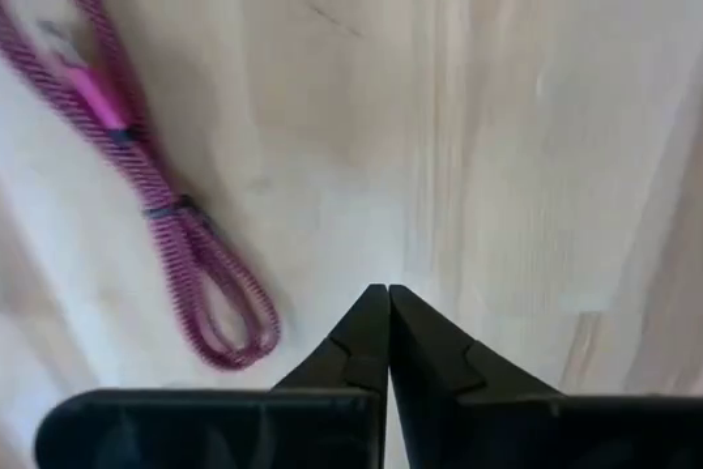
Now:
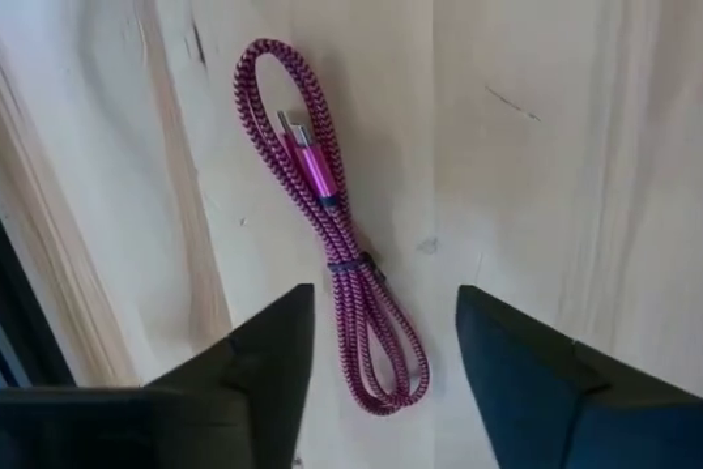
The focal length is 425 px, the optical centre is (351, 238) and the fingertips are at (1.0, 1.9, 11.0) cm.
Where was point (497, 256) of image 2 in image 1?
[333, 195]
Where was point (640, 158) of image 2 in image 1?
[469, 84]
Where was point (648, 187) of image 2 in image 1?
[479, 116]
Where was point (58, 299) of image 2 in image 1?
out of view
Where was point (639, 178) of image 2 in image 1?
[469, 106]
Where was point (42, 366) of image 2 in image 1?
out of view
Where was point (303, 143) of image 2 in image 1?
[77, 61]
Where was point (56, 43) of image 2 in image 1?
out of view
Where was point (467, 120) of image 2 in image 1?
[281, 37]
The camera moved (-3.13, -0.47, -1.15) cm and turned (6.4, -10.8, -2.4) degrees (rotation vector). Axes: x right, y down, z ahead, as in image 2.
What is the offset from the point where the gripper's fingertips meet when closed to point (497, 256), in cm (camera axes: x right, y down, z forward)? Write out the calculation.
Same point in image 1: (333, 195)
Lens distortion: small
With the camera's turn undone = (333, 195) rotated by (-6.4, 10.8, 2.4) degrees = (414, 244)
Parallax in x = 414 - 497 = -83 px
Pixels from centre = 414 - 351 = 63 px
Depth = (focal length · move right - pixels from centre · move ahead) / parallax = (425 · (-3.13) - 63 · (-1.15)) / (-83) = (-1330.25 - (-72.45)) / (-83) = -1257.8 / (-83) = 15.2 cm
Right of the camera = (x - centre x) · depth / focal length = (497 - 351) · 15.2 / 425 = 5.2 cm
Down from the camera = (y - centre y) · depth / focal length = (256 - 238) · 15.2 / 425 = 0.6 cm
Offset = (right, down, depth) - fingertips = (5.2, 0.6, 15.2) - (1.0, 1.9, 11.0) = (4.2, -1.3, 4.2) cm
Between the fingers? no
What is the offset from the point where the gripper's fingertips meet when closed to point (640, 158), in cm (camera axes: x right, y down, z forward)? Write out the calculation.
Same point in image 1: (469, 84)
Lens distortion: small
With the camera's turn undone = (469, 84) rotated by (-6.4, 10.8, 2.4) degrees = (561, 134)
Parallax in x = 561 - 640 = -79 px
Pixels from centre = 561 - 351 = 210 px
Depth = (focal length · move right - pixels from centre · move ahead) / parallax = (425 · (-3.13) - 210 · (-1.15)) / (-79) = (-1330.25 - (-241.5)) / (-79) = -1088.75 / (-79) = 13.8 cm
Right of the camera = (x - centre x) · depth / focal length = (640 - 351) · 13.8 / 425 = 9.4 cm
Down from the camera = (y - centre y) · depth / focal length = (158 - 238) · 13.8 / 425 = -2.6 cm
Offset = (right, down, depth) - fingertips = (9.4, -2.6, 13.8) - (1.0, 1.9, 11.0) = (8.4, -4.5, 2.8) cm
Between the fingers? no
